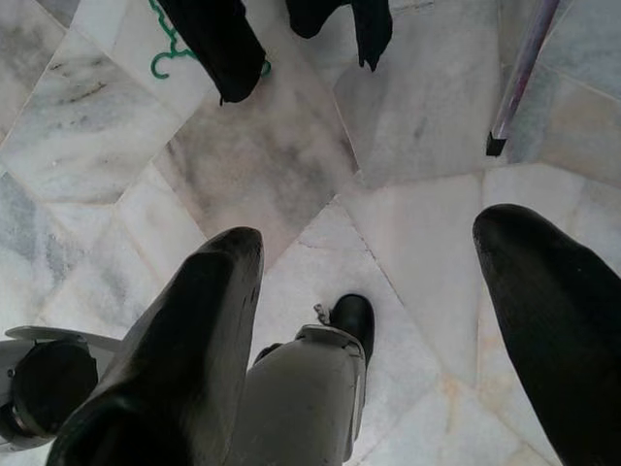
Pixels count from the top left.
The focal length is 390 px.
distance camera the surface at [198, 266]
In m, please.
I'd estimate 0.071m.
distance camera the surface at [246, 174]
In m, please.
I'd estimate 0.709m.
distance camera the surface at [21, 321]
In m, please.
I'd estimate 0.763m.
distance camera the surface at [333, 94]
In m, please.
I'd estimate 0.694m.
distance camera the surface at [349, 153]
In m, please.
I'd estimate 0.678m.
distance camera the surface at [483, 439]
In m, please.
I'd estimate 0.599m.
